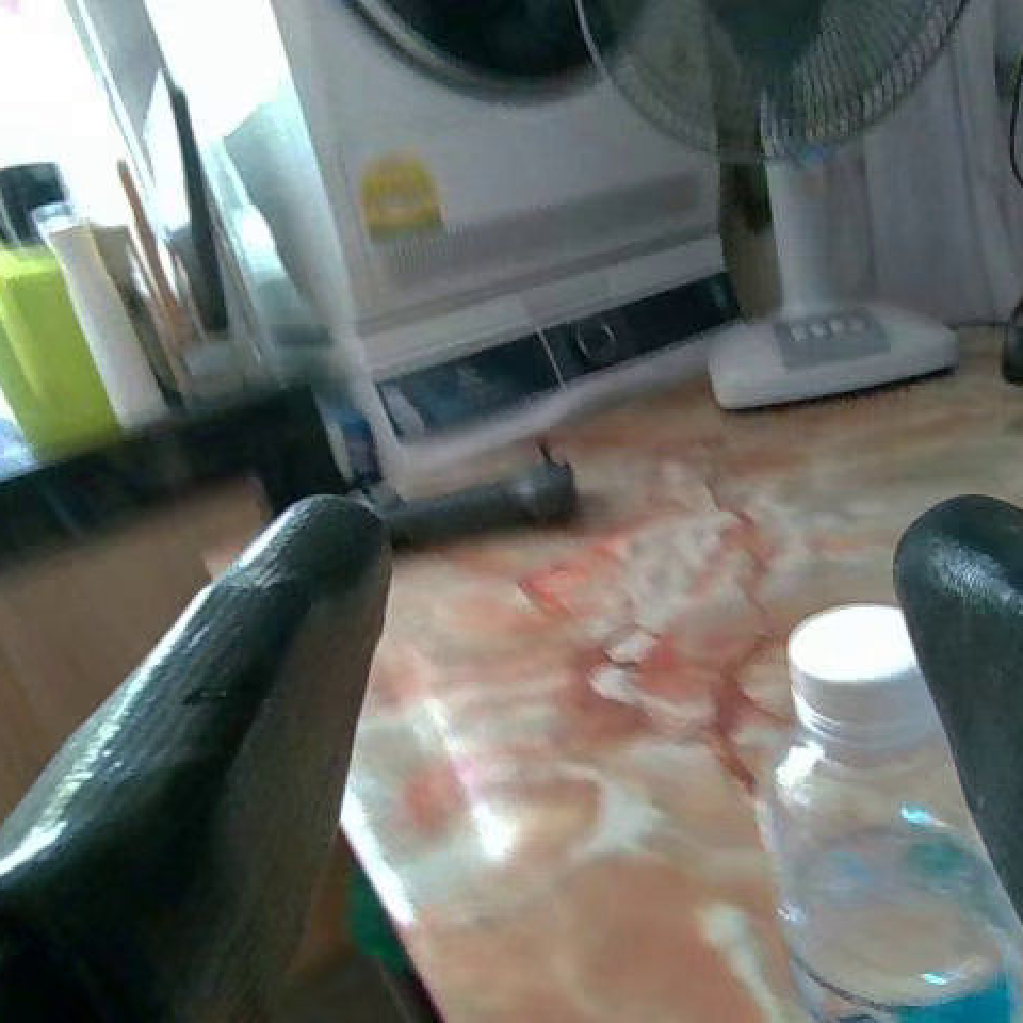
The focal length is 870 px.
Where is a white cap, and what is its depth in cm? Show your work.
Pixel: (862, 693)
Edge pixels: (831, 608), (878, 748)
Size in pixels = sqrt((878 - 831)**2 + (748 - 608)**2) = 148 px
Real size ~ 3.0 cm
Distance from the camera = focal length * real size / size in pixels = 870 * 3.0 / 148 = 17.6 cm
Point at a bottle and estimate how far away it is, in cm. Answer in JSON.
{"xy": [894, 906], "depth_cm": 17.5}
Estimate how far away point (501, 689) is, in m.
0.453
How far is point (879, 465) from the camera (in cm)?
61.9
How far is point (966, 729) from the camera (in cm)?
8.5
